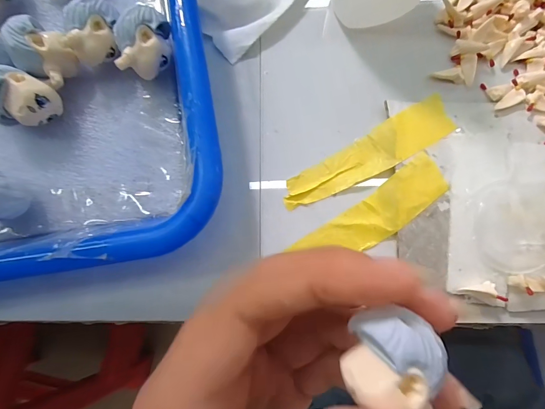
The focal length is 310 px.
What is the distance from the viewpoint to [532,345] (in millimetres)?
746

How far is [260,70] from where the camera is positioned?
0.154 meters

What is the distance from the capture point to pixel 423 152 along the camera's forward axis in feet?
0.448

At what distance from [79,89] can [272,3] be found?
0.339 feet

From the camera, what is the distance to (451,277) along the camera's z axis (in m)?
0.126

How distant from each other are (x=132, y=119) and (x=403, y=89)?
0.129 meters

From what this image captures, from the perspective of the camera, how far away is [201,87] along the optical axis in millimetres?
123

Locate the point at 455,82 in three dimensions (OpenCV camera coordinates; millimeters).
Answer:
(87, -58, 144)

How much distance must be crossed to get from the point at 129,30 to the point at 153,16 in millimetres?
11

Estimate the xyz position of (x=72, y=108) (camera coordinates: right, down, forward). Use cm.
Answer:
(-9.3, -4.5, 14.5)

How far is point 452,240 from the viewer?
128mm

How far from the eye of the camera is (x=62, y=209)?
0.138 metres

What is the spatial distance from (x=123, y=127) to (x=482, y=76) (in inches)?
6.77

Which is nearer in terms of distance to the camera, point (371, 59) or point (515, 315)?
point (515, 315)

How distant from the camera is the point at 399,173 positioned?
0.135 m

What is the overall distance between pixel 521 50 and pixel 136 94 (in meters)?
0.182

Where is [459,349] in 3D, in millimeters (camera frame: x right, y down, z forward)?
(166, 128, 269)

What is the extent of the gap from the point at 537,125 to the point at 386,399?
0.462ft

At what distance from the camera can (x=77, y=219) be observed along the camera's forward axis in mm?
136
